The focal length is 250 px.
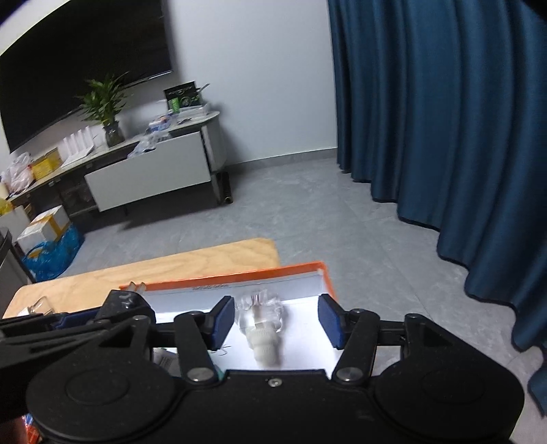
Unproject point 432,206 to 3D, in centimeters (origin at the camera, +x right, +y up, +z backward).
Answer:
(61.2, 14.1, -85.2)

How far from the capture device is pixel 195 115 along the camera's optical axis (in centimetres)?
111.4

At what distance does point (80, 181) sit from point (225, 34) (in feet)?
3.725

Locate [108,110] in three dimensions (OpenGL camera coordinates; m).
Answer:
(-0.847, 0.668, -0.956)

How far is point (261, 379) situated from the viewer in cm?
5.5

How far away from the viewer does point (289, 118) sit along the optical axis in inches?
55.18

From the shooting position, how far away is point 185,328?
8.4 cm

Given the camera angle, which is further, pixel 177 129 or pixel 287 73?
pixel 287 73

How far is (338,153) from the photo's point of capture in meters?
1.396

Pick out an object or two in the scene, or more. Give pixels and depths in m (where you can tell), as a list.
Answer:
- large dark screen [85,68]
- grey tiled floor [307,212]: 1.125 m

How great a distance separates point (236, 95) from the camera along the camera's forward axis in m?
1.270

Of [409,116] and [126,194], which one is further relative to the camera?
[126,194]

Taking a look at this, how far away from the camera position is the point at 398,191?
3.389ft

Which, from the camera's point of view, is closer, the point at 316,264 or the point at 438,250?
the point at 316,264

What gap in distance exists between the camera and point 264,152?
60.15 inches

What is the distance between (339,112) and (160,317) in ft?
4.433

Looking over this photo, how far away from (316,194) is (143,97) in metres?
1.148

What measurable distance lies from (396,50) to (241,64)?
0.838 m
